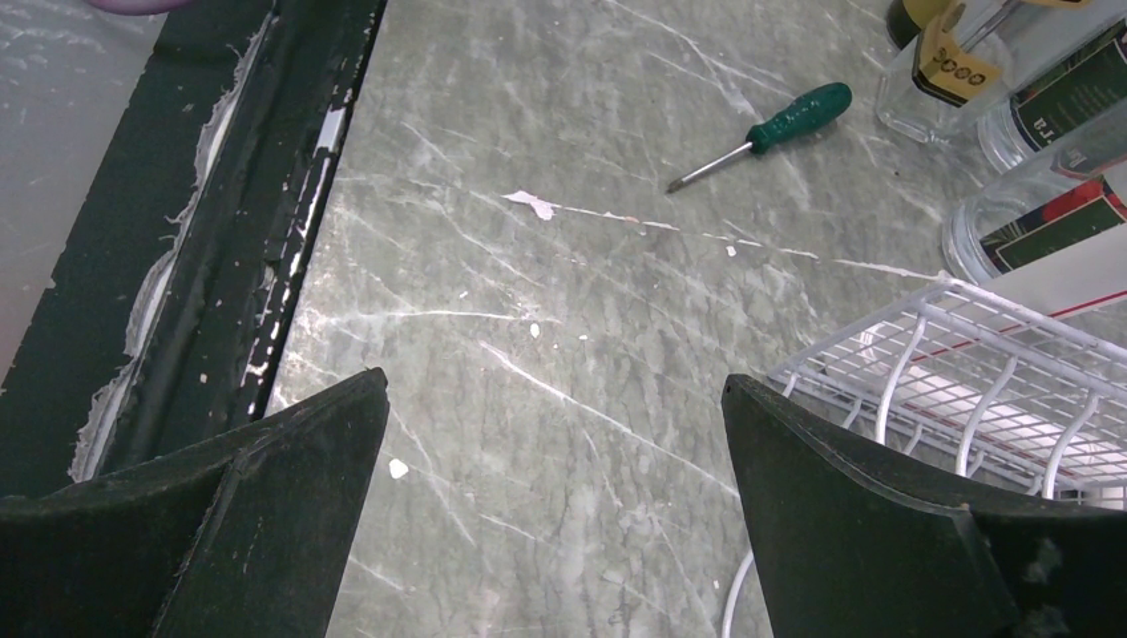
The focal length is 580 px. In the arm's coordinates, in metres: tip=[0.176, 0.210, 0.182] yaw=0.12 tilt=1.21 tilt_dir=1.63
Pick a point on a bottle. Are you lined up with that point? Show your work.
Bottle: at (1050, 205)
Where the gripper would land, going straight down: (506, 457)
Error right in the picture: about 0.305 m
Error up in the picture: about 0.141 m
Picture right, in the arm's axes = (cos(yaw), sin(yaw)) = (cos(0.12), sin(0.12)) = (0.993, 0.120)
Picture up, in the arm's axes = (-sin(yaw), cos(yaw)) = (-0.120, 0.993)
Move = error right * picture right + error up * picture up = 0.305 * (0.993, 0.120) + 0.141 * (-0.120, 0.993) = (0.286, 0.177) m
New position = tip + move = (0.176, 0.210) + (0.286, 0.177) = (0.462, 0.387) m
Length of the move = sqrt(0.286^2 + 0.177^2) = 0.336 m
Lined up (within 0.02 m)? 0.336 >= 0.02, so no
